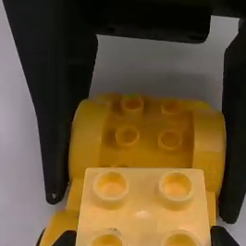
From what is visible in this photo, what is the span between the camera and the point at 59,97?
0.12 m

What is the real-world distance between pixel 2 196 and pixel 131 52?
0.10 meters

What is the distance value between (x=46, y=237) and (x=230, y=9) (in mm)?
90

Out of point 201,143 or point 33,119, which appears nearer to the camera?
point 201,143

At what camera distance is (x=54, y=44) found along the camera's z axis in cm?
11.2

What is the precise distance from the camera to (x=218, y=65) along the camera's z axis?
19.3 cm

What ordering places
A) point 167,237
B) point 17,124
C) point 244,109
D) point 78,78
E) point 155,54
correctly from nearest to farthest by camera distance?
point 167,237 < point 244,109 < point 78,78 < point 17,124 < point 155,54

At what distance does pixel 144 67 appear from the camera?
0.633ft

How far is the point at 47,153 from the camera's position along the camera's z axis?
127 mm

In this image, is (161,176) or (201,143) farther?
(201,143)

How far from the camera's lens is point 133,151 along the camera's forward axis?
12.3 centimetres

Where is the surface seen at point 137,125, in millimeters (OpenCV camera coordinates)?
(5, 1, 125)

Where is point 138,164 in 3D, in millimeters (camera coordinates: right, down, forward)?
(5, 14, 121)

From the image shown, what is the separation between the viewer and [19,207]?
146 millimetres

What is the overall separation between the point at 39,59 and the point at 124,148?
0.130 ft

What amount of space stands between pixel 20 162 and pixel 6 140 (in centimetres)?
1.4

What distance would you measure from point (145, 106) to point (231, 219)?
0.05m

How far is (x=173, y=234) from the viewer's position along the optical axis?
0.08 metres

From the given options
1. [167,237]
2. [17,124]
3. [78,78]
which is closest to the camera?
[167,237]

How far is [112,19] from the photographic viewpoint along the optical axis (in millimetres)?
142

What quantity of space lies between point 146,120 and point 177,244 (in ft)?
0.17

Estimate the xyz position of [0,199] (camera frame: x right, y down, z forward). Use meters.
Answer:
(-0.049, 0.031, 0.148)

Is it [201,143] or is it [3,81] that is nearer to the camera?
[201,143]
